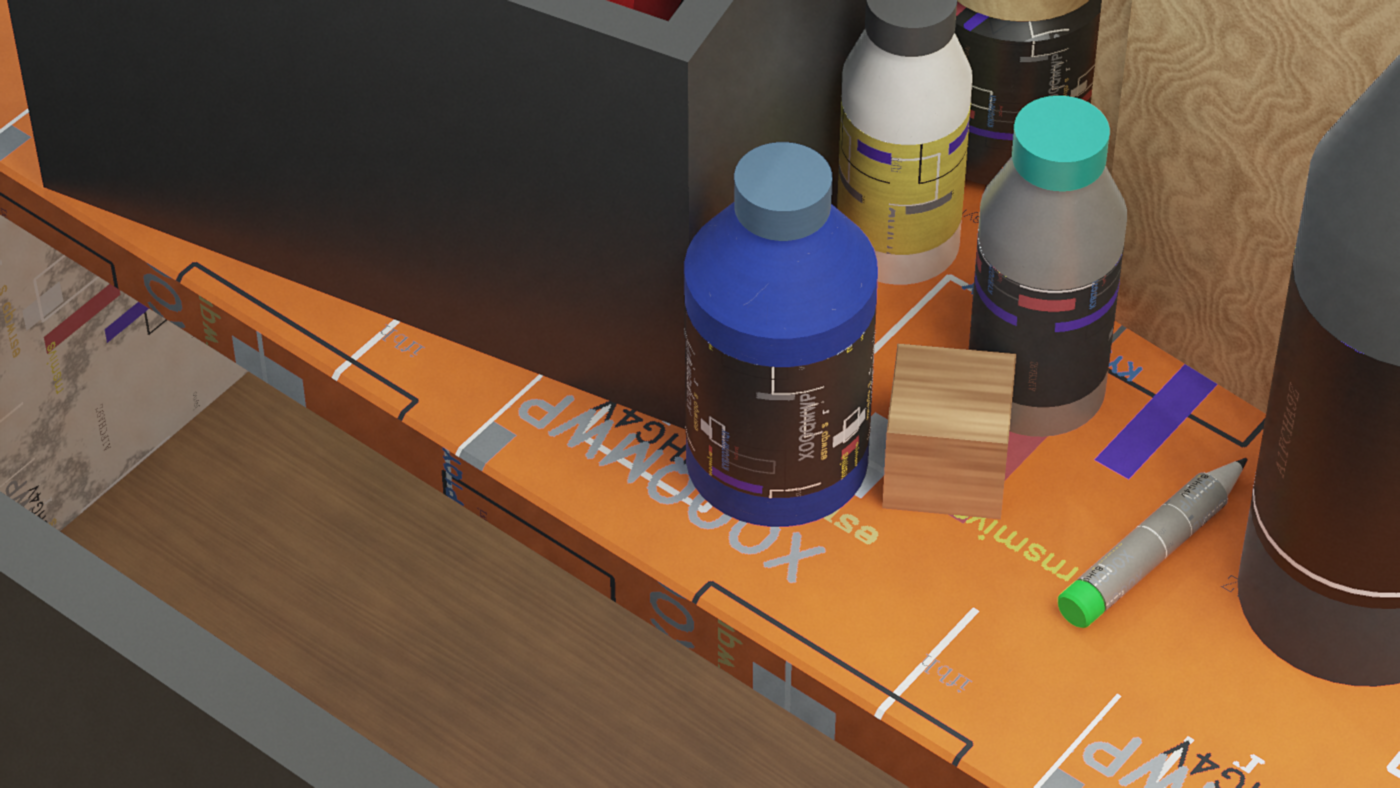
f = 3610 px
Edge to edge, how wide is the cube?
0.039 metres
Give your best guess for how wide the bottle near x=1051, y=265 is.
0.047 metres
